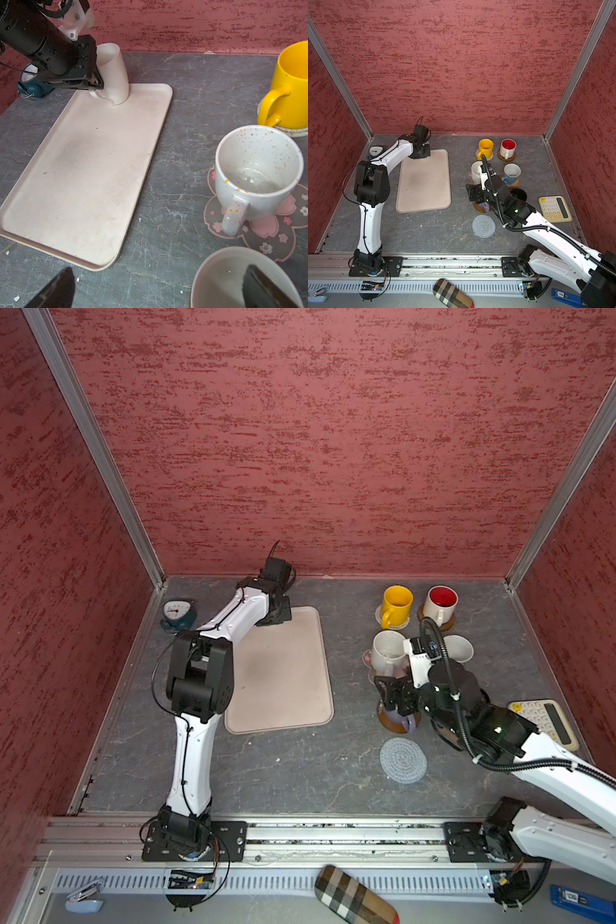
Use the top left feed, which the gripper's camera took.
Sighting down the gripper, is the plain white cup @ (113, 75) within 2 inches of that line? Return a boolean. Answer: false
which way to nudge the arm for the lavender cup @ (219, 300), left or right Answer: right
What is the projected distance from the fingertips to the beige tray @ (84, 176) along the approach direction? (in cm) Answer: 28.3 centimetres
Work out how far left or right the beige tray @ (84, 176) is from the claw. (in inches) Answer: left by 5.4 inches
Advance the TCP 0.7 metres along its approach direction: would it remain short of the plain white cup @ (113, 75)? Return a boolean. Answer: false
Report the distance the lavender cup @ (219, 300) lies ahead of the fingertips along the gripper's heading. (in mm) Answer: 53 millimetres
